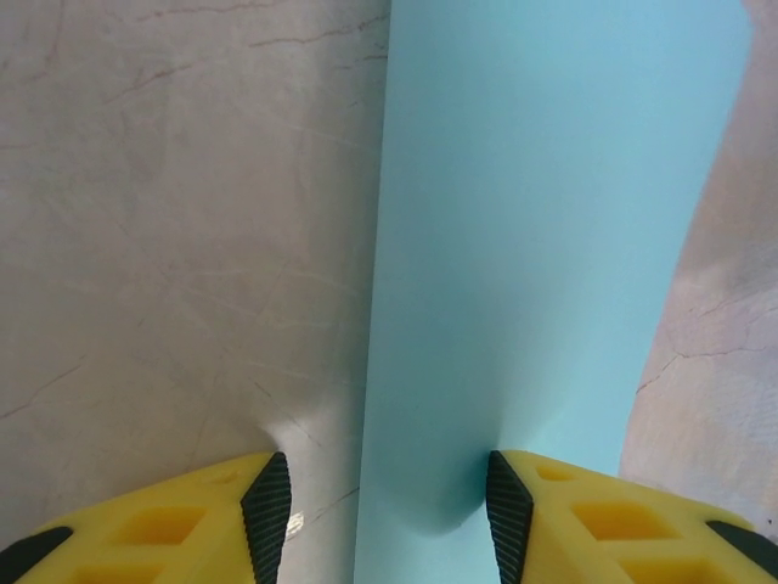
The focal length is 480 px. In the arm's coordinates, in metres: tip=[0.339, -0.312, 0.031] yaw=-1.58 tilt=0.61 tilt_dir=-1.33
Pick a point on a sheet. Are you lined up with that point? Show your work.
Sheet: at (535, 245)
Spot straight below the gripper: (356, 445)
Offset right in the picture ~ 0.048 m
Offset up in the picture ~ 0.037 m
Picture right, in the arm's axes = (cos(yaw), sin(yaw)) = (cos(-1.58), sin(-1.58)) = (-0.009, -1.000)
Picture up, in the arm's axes = (-sin(yaw), cos(yaw)) = (1.000, -0.009)
Move = offset right * picture right + offset up * picture up = 0.048 * (-0.009, -1.000) + 0.037 * (1.000, -0.009) = (0.037, -0.048) m
New position = tip + move = (0.339, -0.312) + (0.037, -0.048) = (0.376, -0.360) m
Length of the move = sqrt(0.037**2 + (-0.048)**2) = 0.061 m
Lined up (within 0.02 m)? 0.061 >= 0.02, so no
